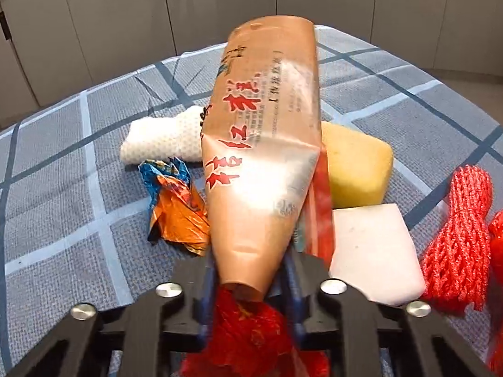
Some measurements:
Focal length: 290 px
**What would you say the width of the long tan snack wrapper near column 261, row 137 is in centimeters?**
4.5 cm.

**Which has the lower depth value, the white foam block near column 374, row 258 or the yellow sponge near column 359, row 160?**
The white foam block.

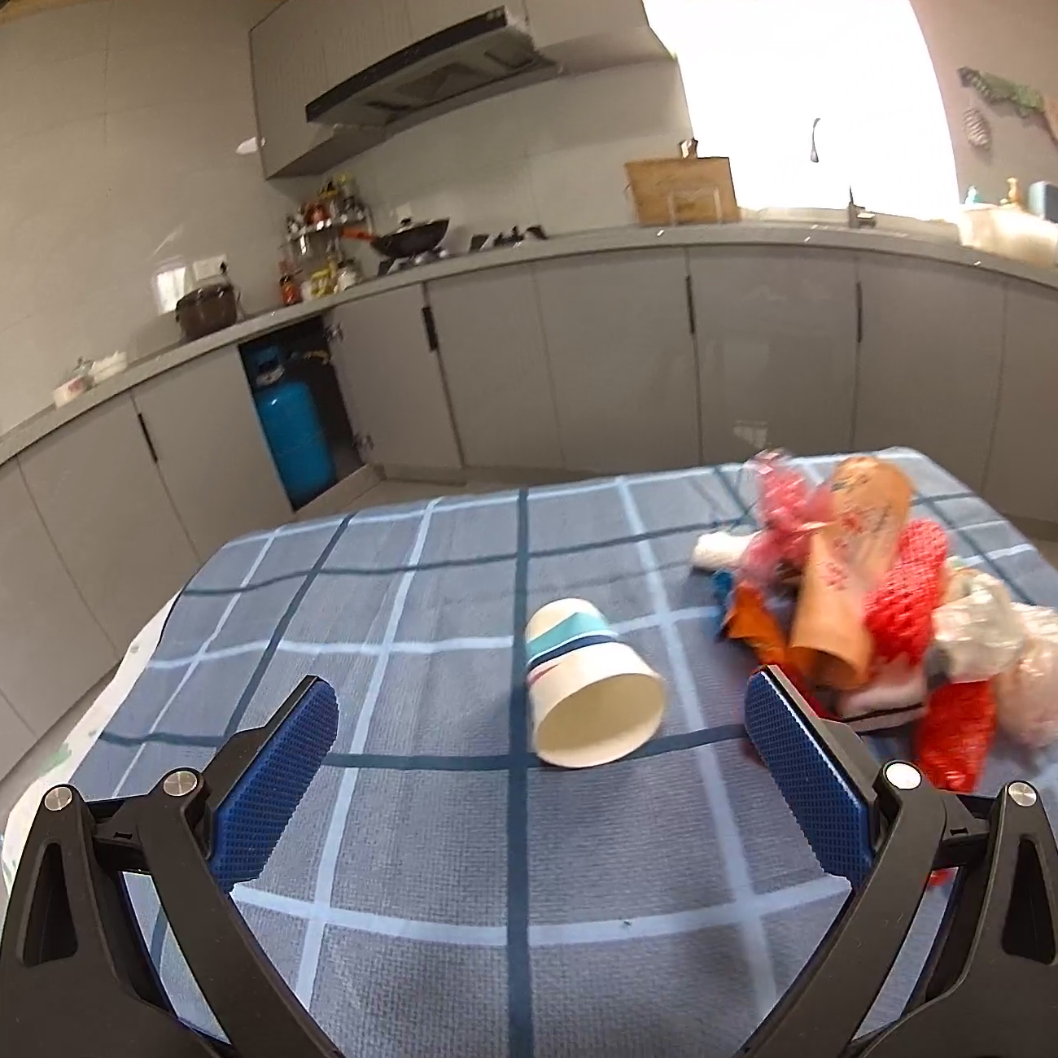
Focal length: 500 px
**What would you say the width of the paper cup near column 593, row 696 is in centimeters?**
6.7 cm.

